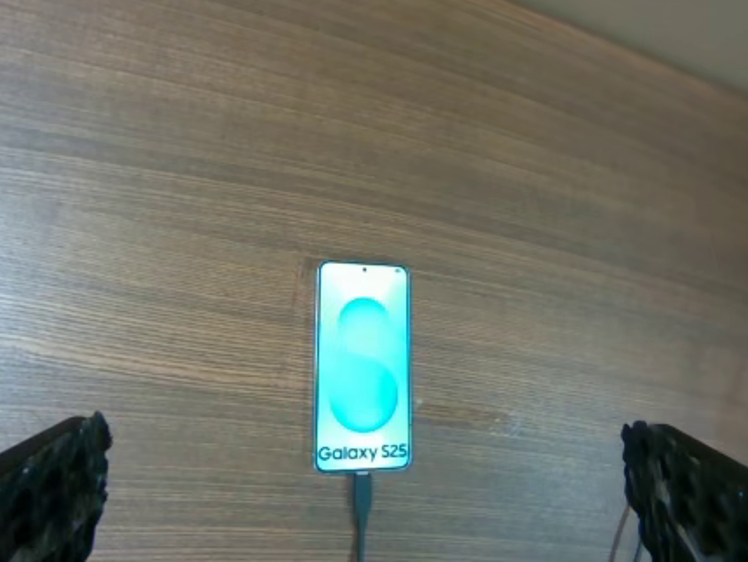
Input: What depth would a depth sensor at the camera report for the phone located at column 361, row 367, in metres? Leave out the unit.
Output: 0.403
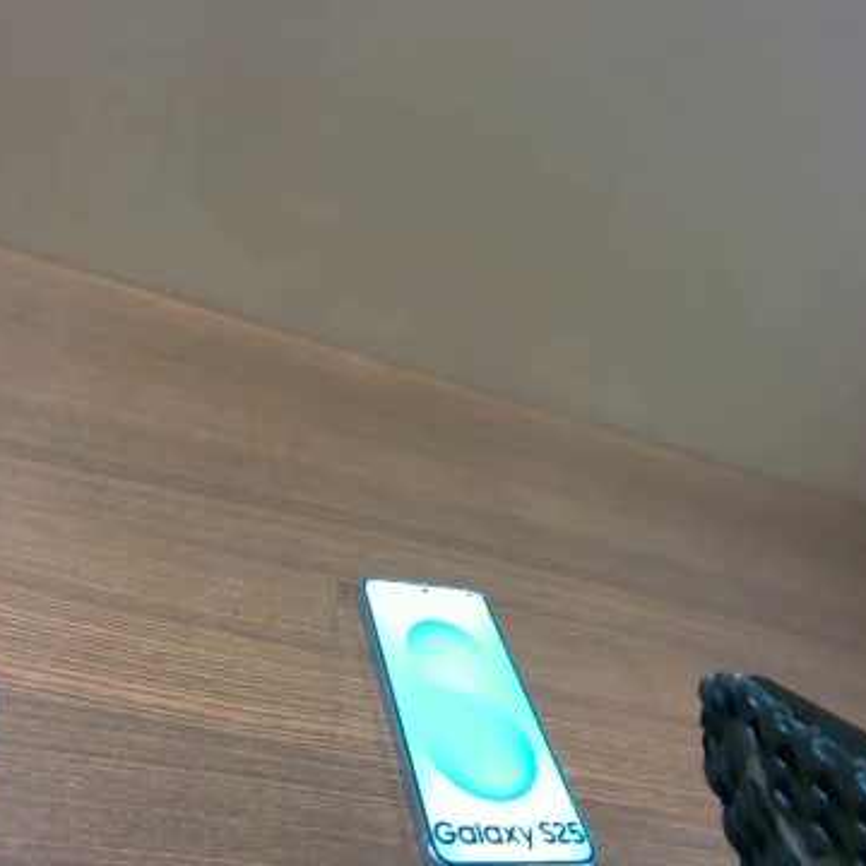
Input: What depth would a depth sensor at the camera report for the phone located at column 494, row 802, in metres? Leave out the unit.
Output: 0.299
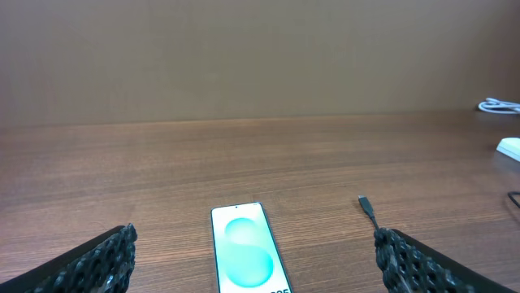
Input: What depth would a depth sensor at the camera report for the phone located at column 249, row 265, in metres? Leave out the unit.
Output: 0.276
